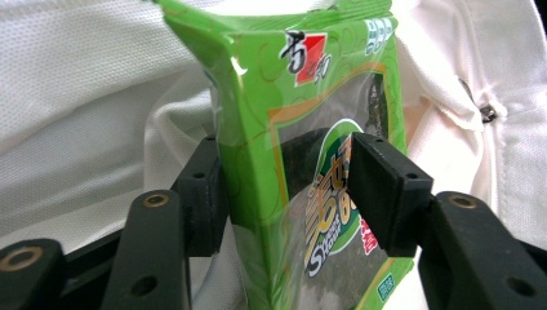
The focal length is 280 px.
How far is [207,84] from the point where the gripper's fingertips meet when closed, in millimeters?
49

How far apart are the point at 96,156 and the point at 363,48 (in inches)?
4.05

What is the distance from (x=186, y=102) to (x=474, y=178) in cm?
15.9

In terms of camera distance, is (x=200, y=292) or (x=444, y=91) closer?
(x=200, y=292)

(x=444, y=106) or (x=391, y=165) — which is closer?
(x=391, y=165)

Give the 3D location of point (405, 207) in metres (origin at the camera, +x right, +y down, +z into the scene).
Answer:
(0.035, 0.014, 0.074)

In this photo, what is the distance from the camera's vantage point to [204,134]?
0.111 metres

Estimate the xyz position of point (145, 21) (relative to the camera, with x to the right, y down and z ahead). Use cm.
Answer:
(-3.7, -3.8, 8.0)

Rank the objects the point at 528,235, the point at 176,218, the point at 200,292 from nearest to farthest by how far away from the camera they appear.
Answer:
the point at 176,218
the point at 200,292
the point at 528,235

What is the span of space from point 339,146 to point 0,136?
9.1cm

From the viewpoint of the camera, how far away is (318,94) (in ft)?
0.270

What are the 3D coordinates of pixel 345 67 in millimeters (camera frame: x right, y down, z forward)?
(23, -28, 91)

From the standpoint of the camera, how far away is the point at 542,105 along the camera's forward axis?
14.4 cm

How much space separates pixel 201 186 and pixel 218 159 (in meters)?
0.012

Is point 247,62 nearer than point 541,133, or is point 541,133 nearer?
point 247,62

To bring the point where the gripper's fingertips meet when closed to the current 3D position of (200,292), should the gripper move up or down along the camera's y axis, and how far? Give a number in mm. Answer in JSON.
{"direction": "down", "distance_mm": 47}

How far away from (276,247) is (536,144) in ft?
0.505

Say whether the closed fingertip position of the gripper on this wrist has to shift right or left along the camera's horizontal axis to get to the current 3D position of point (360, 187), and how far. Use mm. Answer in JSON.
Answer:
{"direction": "right", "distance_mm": 19}

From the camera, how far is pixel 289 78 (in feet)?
0.237

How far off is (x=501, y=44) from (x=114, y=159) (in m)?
0.189

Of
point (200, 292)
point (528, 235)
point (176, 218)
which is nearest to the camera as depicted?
point (176, 218)

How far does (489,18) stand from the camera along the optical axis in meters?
0.138

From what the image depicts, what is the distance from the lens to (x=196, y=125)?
10.9cm

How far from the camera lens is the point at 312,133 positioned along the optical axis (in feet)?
0.275

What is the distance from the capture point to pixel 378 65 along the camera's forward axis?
107mm

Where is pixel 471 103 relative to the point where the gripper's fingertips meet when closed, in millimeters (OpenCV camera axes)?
(97, -29, 38)

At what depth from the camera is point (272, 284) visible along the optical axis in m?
0.078
